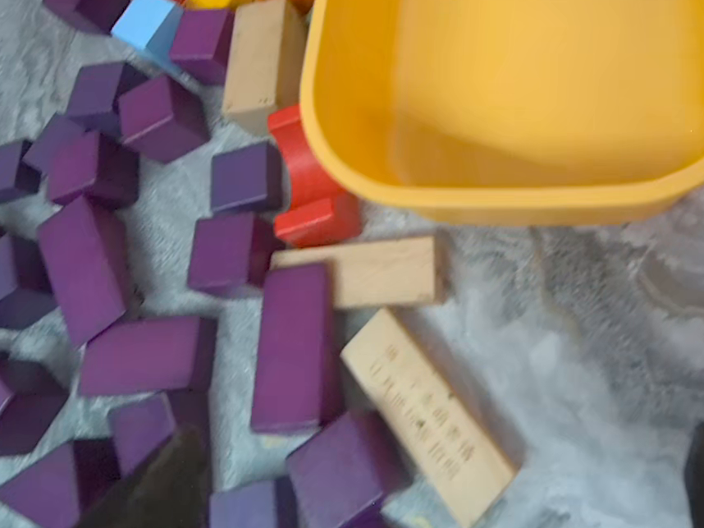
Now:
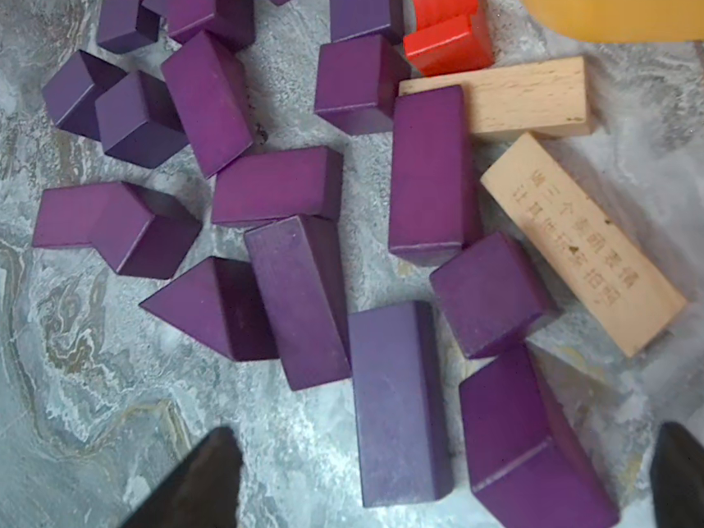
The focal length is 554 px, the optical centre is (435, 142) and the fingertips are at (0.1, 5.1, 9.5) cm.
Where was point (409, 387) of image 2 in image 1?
out of view
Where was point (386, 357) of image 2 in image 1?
out of view
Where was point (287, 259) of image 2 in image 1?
[151, 439]
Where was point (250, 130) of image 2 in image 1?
[124, 297]
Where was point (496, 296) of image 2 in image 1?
[346, 478]
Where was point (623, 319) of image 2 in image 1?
[460, 492]
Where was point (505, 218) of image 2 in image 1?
[361, 392]
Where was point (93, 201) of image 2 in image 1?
out of view
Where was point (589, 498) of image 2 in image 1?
out of view
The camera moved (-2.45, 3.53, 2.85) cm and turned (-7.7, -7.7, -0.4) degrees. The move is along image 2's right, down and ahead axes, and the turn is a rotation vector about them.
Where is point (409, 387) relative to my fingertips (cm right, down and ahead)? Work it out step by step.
Same point in image 1: out of view, so can't triangulate
Depth ≈ 19.6 cm
Right of the camera ≈ -0.9 cm
Down from the camera ≈ 8.1 cm
Offset = (right, down, depth) - fingertips = (-0.9, 8.1, 19.6) - (0.1, 5.1, 9.5) = (-1.0, 3.0, 10.1) cm
Between the fingers? no
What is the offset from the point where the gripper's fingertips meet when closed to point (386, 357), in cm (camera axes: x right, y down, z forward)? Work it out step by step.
Same point in image 1: out of view, so can't triangulate
Depth ≈ 20.2 cm
Right of the camera ≈ -1.8 cm
Down from the camera ≈ 7.3 cm
Offset = (right, down, depth) - fingertips = (-1.8, 7.3, 20.2) - (0.1, 5.1, 9.5) = (-1.9, 2.2, 10.7) cm
Between the fingers? no
